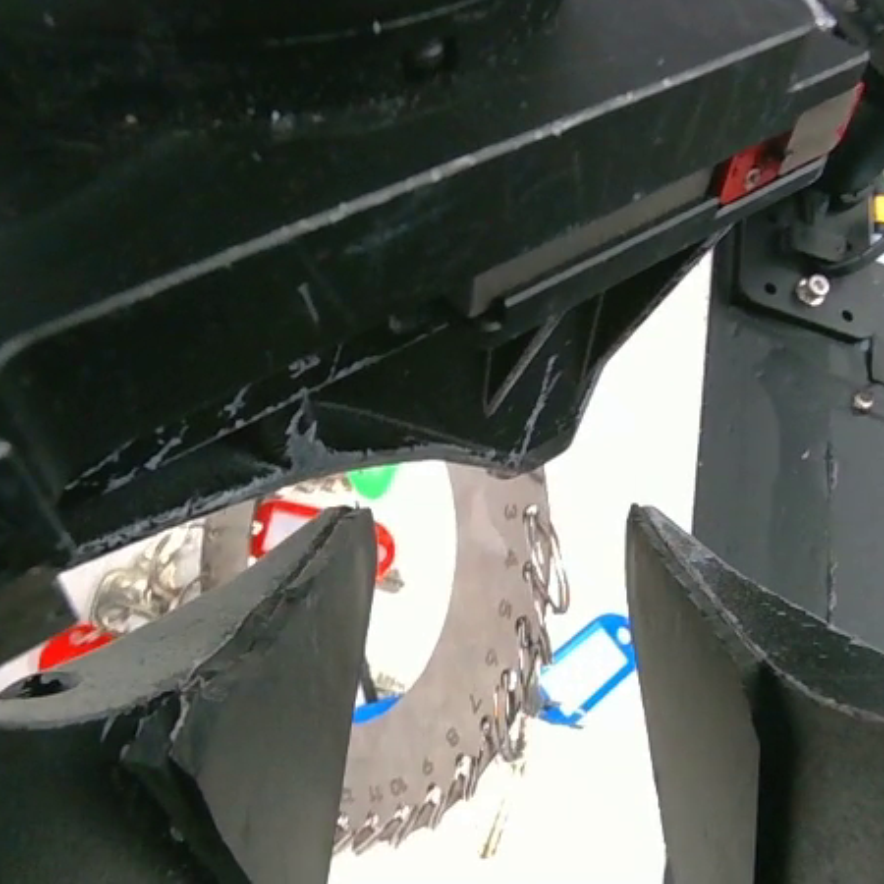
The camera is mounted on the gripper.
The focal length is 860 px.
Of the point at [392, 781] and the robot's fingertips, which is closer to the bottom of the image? The point at [392, 781] is nearer the bottom of the image than the robot's fingertips.
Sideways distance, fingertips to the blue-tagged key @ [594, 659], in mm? About 33 mm right, I think.
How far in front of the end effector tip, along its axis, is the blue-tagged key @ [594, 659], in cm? 4.9 cm.
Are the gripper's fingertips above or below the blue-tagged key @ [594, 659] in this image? The gripper's fingertips appear above the blue-tagged key @ [594, 659] in the image.
